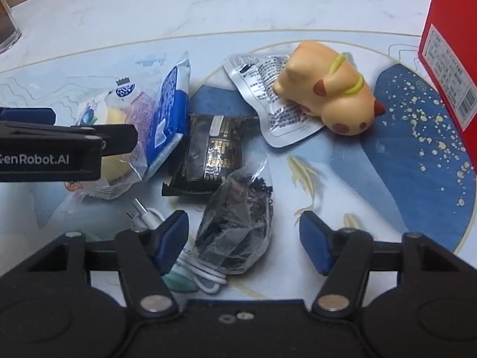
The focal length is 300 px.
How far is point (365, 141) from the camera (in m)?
0.210
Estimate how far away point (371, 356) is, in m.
0.040
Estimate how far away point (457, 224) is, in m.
0.163
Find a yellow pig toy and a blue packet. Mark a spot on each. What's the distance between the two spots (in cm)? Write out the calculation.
Yellow pig toy: pixel (318, 77), depth ~ 18.2 cm
Blue packet: pixel (168, 126), depth ~ 19.3 cm
Offset in the image plane ~ 10.1 cm
Depth offset = 19.3 - 18.2 = 1.1 cm
Total distance = sqrt(offset in the image plane**2 + depth offset**2) = sqrt(10.1**2 + 1.1**2) = 10.2 cm
